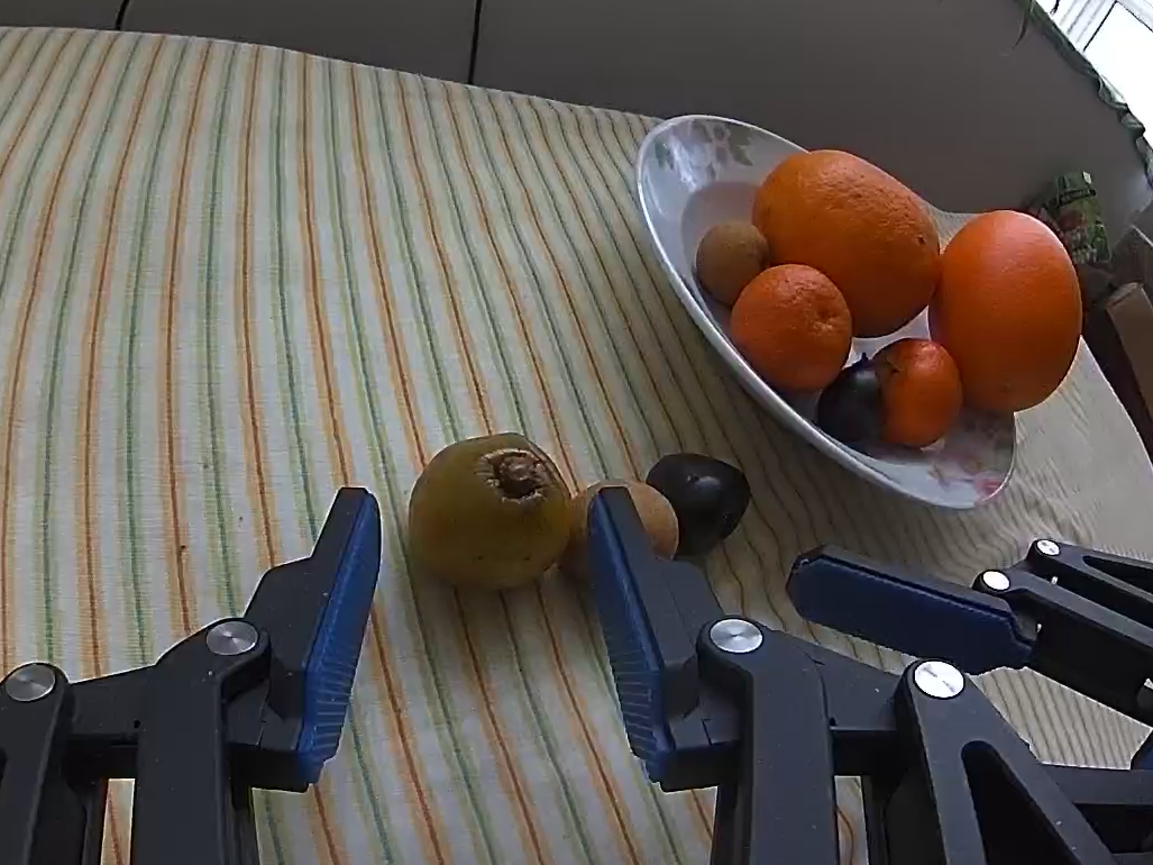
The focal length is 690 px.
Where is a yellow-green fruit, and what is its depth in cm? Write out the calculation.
Position in the image: (487, 507)
Edges: (409, 511), (569, 511)
Size in the image = 569 - 409 = 160 px
Physical size: about 3.1 cm
Depth = focal length * physical size / size in the image = 690 * 3.1 / 160 = 13.4 cm
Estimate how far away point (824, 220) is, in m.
0.203
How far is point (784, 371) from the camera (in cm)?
18.8
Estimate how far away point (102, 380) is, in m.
0.138
